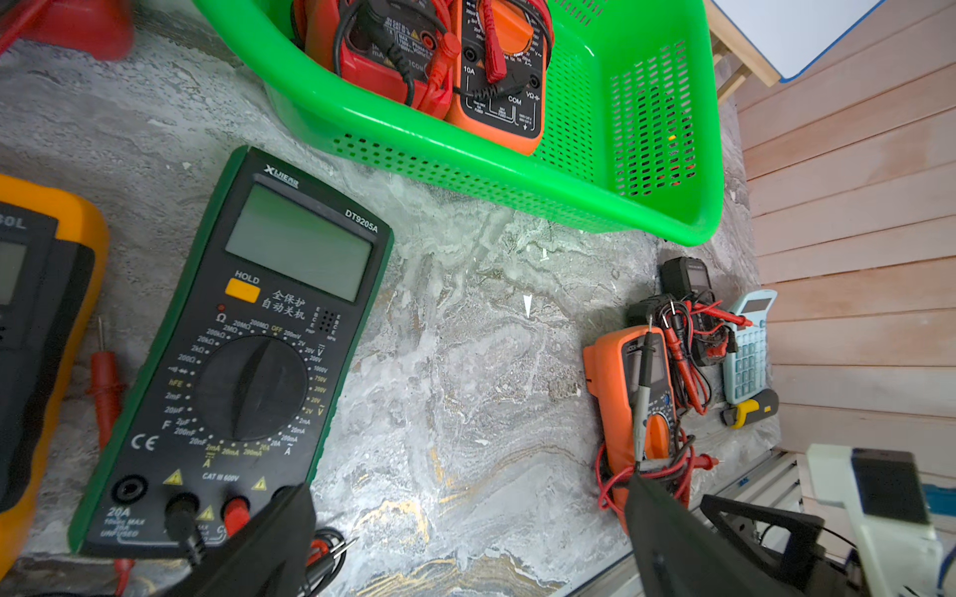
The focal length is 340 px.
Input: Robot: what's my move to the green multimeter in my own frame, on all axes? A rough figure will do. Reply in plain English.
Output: 100 millimeters left, 0 millimeters up and 59 millimeters forward.
